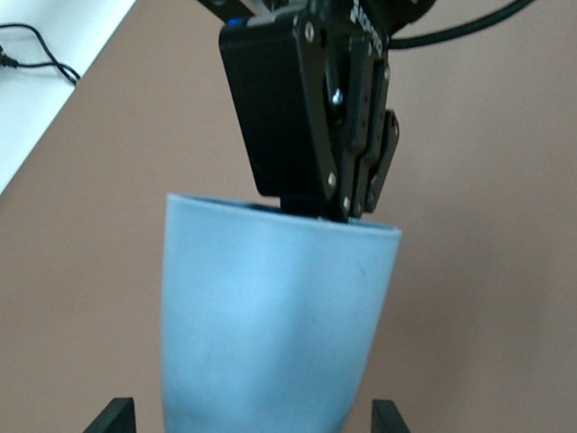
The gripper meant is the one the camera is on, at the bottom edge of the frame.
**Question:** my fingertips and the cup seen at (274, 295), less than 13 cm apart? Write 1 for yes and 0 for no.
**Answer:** 1

